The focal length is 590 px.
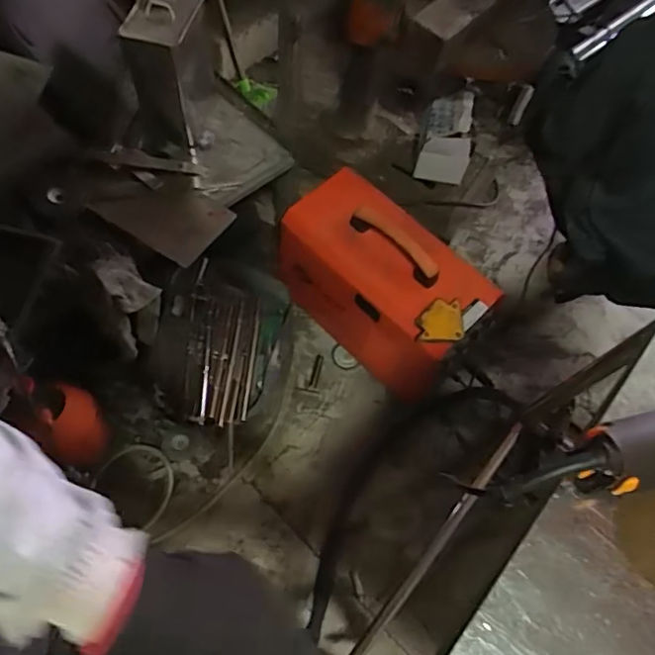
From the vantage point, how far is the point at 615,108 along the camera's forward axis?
3.757ft

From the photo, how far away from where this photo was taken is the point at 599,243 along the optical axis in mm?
1320

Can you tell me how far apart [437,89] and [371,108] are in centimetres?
30.0

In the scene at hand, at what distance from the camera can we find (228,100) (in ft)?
4.304

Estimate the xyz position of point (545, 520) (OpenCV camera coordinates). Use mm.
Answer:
(167, 148, 452)

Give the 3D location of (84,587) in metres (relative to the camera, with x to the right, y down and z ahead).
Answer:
(-0.126, 0.134, 0.304)

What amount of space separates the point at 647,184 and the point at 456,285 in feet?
1.493

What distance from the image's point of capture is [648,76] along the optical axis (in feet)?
3.433

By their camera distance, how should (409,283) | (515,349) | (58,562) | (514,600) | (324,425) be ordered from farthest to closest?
(515,349) > (324,425) > (409,283) > (514,600) > (58,562)

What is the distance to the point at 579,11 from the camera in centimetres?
185.5

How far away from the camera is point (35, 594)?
1.007 ft

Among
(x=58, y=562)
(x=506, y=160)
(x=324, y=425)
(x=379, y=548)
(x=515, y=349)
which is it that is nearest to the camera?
(x=58, y=562)

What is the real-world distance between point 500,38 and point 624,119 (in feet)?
1.023

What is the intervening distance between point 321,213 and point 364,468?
0.583 m

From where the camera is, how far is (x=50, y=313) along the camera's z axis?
1130mm

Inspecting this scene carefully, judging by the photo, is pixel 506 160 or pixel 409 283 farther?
pixel 506 160

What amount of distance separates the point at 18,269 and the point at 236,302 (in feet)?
1.437

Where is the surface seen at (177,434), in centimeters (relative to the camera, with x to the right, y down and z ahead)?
(-34.3, 24.6, 134.7)

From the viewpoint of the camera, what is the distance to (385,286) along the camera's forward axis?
3.753ft

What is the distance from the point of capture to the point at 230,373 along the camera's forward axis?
1.200 m

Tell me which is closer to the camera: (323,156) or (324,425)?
(324,425)

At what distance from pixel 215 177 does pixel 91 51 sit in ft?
1.260

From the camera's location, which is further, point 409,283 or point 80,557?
point 409,283
